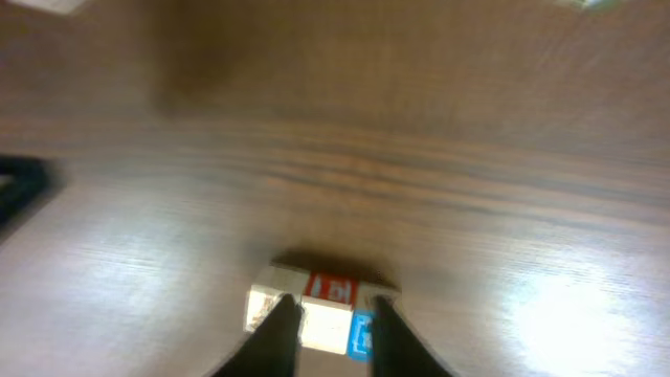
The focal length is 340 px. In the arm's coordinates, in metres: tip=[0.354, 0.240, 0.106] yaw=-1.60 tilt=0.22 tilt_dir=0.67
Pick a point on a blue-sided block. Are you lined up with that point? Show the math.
Blue-sided block: pixel (359, 350)
Going straight down, the gripper lands at: (360, 200)
Offset right in the picture ≈ 0.004 m
Offset up in the picture ≈ -0.080 m
Picture right, in the arm's axes = (cos(yaw), sin(yaw)) = (cos(-1.60), sin(-1.60)) = (-0.029, -1.000)
Picture up, in the arm's axes = (-sin(yaw), cos(yaw)) = (1.000, -0.029)
Move = offset right * picture right + offset up * picture up = 0.004 * (-0.029, -1.000) + (-0.080) * (1.000, -0.029) = (-0.080, -0.002) m
New position = tip + move = (0.354, 0.240) + (-0.080, -0.002) = (0.274, 0.238) m
Length of the move = sqrt((-0.080)^2 + (-0.002)^2) = 0.080 m
Lined up (within 0.02 m)? 0.080 >= 0.02, so no
